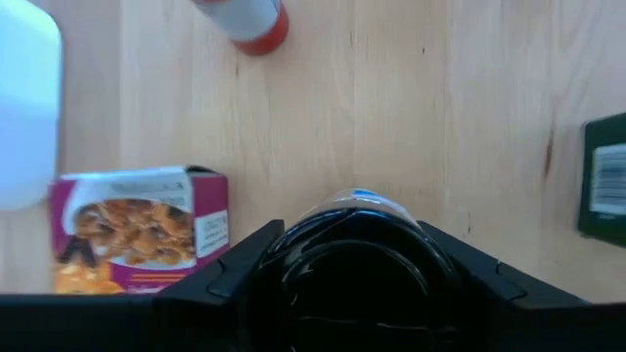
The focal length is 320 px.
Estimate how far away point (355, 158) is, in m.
0.171
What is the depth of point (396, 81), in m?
0.167
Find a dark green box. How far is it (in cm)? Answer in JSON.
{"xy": [603, 196], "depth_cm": 14.0}
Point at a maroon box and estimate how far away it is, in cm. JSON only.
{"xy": [140, 220], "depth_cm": 14.4}
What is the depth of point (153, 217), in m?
0.143
